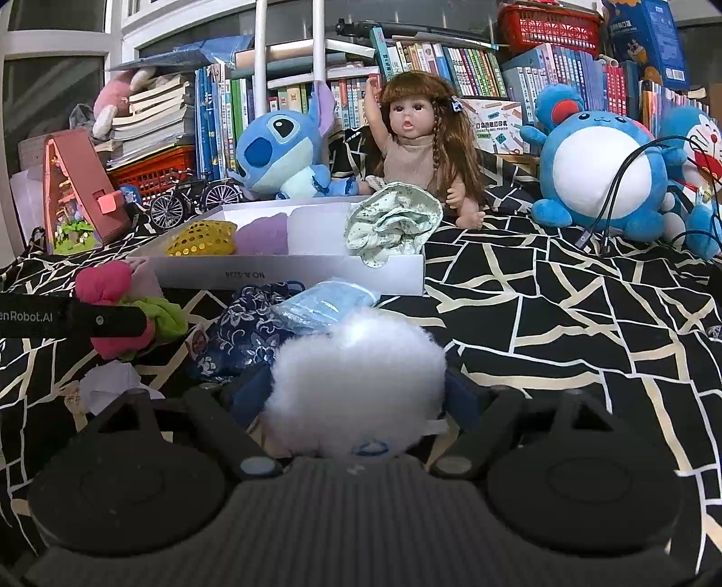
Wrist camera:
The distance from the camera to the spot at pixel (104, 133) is 47.6 cm.
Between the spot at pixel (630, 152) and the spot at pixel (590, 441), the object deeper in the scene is the spot at pixel (630, 152).
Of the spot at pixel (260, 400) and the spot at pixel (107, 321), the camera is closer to the spot at pixel (260, 400).
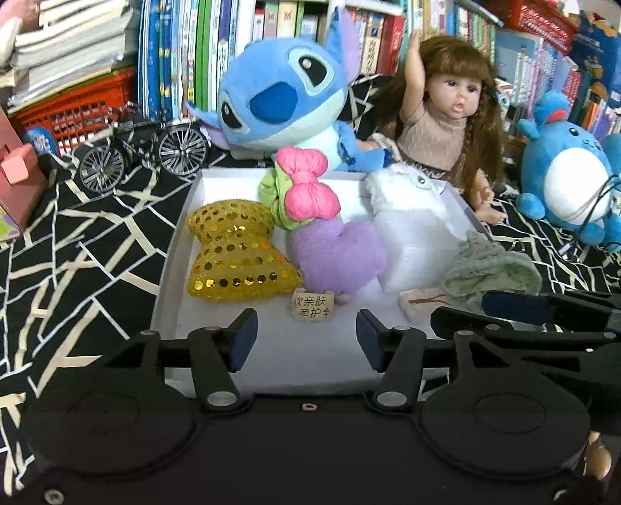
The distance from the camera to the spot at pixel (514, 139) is 41.8 cm.
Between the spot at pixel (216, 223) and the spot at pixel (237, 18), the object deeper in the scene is the spot at pixel (237, 18).
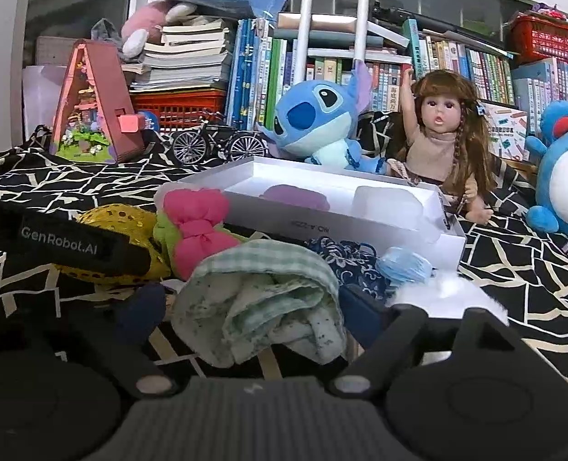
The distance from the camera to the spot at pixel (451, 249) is 28.1 cm.
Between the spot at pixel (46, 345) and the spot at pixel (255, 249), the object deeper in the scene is the spot at pixel (255, 249).
